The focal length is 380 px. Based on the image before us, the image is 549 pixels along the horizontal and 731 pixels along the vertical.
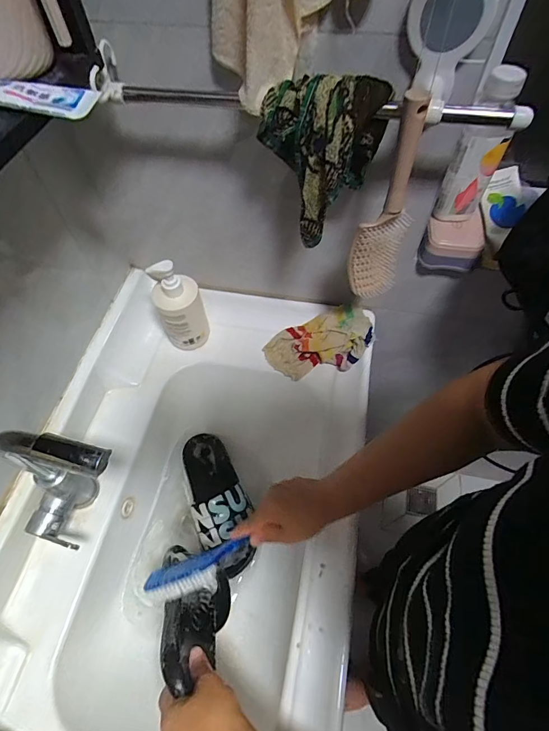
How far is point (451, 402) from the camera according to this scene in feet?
1.329

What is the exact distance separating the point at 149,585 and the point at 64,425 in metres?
0.263

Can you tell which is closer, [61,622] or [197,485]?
[61,622]

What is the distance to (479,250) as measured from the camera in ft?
1.845

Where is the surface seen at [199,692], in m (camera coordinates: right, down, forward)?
(-0.077, 0.335, 0.390)

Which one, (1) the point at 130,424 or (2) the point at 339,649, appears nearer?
(2) the point at 339,649

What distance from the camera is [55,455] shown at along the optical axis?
1.164 feet

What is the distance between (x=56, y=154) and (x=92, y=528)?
551mm

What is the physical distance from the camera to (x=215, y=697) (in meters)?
0.383

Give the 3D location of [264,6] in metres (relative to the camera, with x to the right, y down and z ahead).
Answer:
(-0.009, -0.318, 0.338)

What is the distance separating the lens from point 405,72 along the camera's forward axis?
0.420 meters

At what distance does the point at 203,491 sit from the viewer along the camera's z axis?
0.668m

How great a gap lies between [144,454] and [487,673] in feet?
1.971

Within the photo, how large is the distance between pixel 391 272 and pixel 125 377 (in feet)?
1.599

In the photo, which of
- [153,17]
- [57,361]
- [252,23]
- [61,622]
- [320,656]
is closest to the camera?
[252,23]

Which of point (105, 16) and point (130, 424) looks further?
point (130, 424)

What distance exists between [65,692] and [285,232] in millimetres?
706

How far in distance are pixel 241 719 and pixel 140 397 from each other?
481 millimetres

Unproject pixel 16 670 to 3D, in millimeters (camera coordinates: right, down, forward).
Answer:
(-329, 389, 486)

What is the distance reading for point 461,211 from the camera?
22.19 inches

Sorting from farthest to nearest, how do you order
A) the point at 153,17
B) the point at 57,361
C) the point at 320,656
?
the point at 57,361
the point at 320,656
the point at 153,17

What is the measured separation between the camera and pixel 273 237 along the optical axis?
629mm

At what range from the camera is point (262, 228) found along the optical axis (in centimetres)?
61.8
